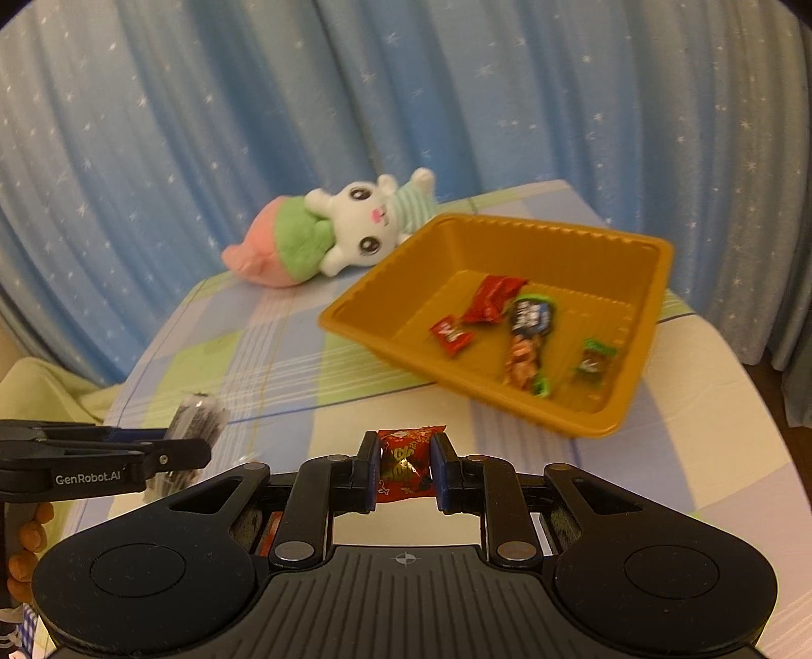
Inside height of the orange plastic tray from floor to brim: 7 cm
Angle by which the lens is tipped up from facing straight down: 52 degrees
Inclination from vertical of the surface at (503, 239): 13 degrees
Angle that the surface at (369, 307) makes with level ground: 75 degrees
